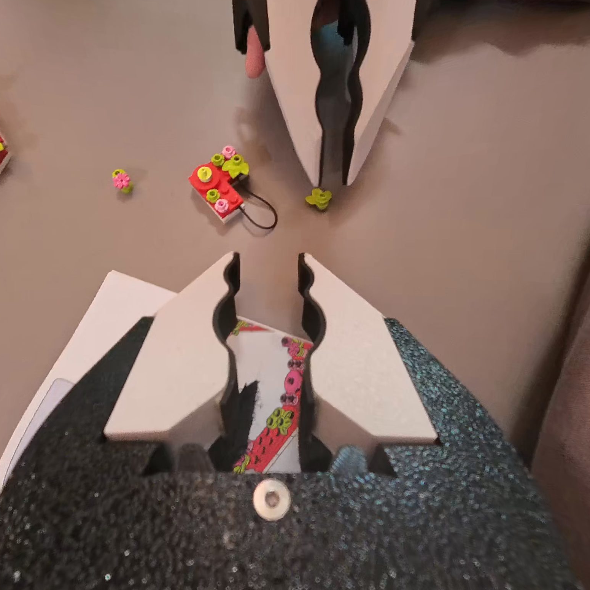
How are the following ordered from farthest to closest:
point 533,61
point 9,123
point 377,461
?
point 533,61 → point 9,123 → point 377,461

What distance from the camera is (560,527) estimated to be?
12.0 centimetres

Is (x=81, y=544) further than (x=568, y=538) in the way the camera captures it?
No

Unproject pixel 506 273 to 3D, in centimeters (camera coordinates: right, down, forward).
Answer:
(11.5, -1.2, 18.1)

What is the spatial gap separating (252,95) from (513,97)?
16.9cm

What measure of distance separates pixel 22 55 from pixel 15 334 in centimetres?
19.8

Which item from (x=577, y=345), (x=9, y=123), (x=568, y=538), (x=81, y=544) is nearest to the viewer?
(x=81, y=544)

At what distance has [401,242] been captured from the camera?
18.1 cm

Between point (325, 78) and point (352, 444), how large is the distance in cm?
22.3

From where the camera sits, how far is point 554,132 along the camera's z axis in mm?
203

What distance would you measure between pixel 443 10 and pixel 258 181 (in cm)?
18.7

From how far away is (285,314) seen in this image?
16.8 centimetres

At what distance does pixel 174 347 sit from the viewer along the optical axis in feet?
0.266

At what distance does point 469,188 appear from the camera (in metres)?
0.191

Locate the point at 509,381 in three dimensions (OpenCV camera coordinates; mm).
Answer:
(107, 44, 168)

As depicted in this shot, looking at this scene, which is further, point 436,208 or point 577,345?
point 436,208

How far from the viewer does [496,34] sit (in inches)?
8.61

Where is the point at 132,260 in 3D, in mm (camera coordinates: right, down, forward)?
(-94, -20, 168)

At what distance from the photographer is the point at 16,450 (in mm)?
143

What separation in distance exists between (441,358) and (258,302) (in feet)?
0.328

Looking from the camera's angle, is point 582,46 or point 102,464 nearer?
point 102,464

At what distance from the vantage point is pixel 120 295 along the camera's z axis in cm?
16.3

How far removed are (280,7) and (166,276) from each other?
0.137 metres
